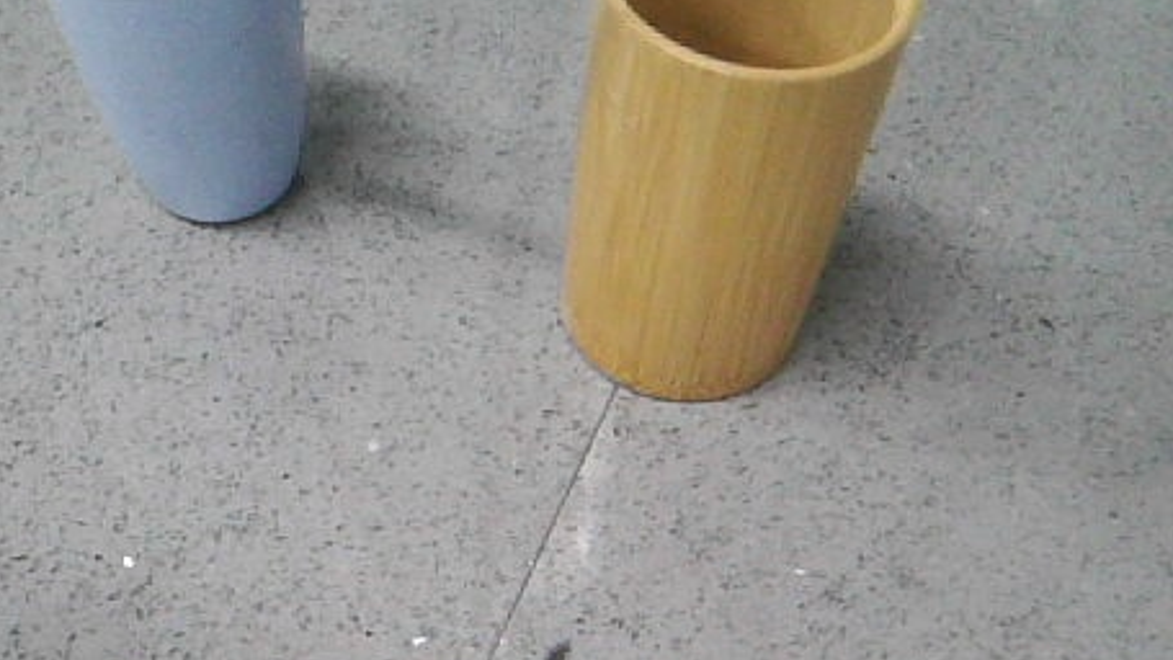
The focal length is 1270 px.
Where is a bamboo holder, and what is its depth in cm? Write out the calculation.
Position in the image: (759, 6)
Edge pixels: (585, 89), (851, 188)
Apparent size = √((851 - 585)² + (188 - 89)²) = 284 px
True size ≈ 7.7 cm
Depth = focal length × true size / apparent size = 1270 × 7.7 / 284 = 34.4 cm
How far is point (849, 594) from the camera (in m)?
0.370
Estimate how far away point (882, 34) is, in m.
0.326
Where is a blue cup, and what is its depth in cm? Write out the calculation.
Position in the image: (186, 52)
Edge pixels: (70, 48), (299, 34)
Apparent size = √((299 - 70)² + (48 - 34)²) = 229 px
True size ≈ 6.7 cm
Depth = focal length × true size / apparent size = 1270 × 6.7 / 229 = 37.2 cm
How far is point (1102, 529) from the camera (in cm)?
38.4
